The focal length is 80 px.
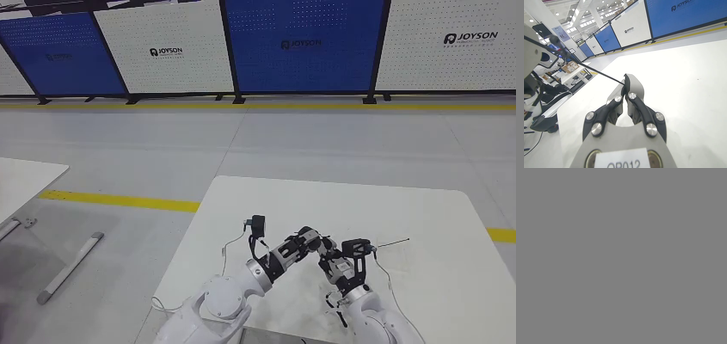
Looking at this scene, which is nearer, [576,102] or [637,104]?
[637,104]

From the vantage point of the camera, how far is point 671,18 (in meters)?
1.651

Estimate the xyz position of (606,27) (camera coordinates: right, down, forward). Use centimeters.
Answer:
(-76.1, -197.1, 267.5)

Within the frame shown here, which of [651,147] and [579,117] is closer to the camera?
[651,147]

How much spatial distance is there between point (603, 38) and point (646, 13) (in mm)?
2053

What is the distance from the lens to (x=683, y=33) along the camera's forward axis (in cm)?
171.2

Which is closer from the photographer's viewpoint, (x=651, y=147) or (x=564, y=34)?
(x=651, y=147)

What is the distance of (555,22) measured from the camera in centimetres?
372.0

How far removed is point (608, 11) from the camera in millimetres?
4843

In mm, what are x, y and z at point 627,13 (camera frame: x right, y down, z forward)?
(42, -1861, 2014)

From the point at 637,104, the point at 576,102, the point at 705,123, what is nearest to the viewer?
the point at 637,104

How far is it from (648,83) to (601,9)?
6732 mm

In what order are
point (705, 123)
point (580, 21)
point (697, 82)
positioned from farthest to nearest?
point (580, 21), point (697, 82), point (705, 123)

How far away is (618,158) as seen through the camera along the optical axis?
4.3cm

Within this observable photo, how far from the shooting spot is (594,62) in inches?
142.88

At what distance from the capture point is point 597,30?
301.7 cm

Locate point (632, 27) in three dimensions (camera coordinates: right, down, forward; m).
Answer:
(0.201, -1.621, 2.202)

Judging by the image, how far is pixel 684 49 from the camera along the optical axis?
12.71 inches

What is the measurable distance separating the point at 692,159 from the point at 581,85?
2623mm

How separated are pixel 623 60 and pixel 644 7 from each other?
6.785ft

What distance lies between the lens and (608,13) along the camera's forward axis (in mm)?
4872

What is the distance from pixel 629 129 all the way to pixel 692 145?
14.9 cm

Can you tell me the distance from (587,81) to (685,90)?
5.144 feet
